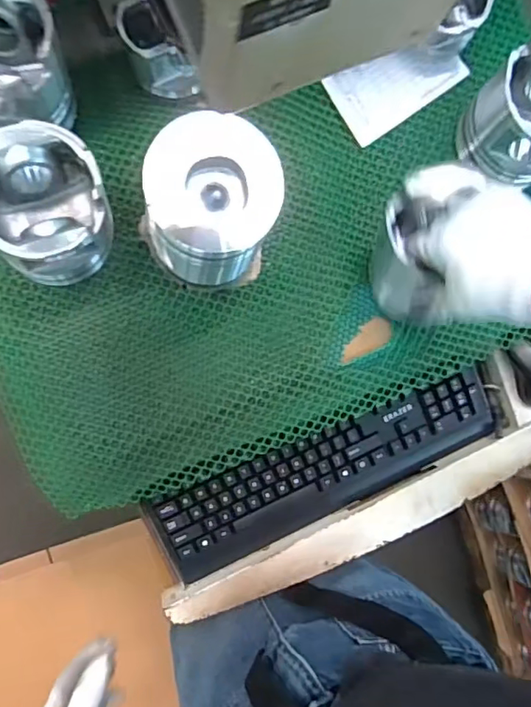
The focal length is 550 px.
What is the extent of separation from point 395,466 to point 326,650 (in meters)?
0.277

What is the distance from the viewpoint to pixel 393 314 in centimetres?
60.6

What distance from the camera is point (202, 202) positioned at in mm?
483

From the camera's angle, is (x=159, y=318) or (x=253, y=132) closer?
(x=253, y=132)

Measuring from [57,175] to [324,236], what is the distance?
0.266 m

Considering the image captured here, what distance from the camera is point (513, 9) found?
691 mm

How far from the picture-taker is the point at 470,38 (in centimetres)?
65.9

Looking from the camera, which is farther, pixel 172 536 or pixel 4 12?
pixel 172 536

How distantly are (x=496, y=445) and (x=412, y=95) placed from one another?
0.419 m

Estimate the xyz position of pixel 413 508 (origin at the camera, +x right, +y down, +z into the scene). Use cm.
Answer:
(18.7, 19.9, 68.2)

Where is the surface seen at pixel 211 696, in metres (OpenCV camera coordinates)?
(-0.062, 0.398, 0.578)

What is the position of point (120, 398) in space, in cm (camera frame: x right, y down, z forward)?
(-14.7, 4.8, 54.9)

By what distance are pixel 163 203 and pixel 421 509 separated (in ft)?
1.554

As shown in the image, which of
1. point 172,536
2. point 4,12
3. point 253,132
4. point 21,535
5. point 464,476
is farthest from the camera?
point 21,535

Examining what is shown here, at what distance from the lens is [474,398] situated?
2.336 feet

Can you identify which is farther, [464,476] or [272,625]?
[464,476]

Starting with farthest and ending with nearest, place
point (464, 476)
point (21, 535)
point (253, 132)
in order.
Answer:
point (21, 535)
point (464, 476)
point (253, 132)

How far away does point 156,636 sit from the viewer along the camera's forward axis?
1.065m

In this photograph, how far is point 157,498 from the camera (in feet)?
2.039

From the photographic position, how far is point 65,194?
1.740ft

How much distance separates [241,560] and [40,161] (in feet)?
1.571

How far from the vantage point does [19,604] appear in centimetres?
101.4

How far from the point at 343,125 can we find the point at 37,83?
307 millimetres
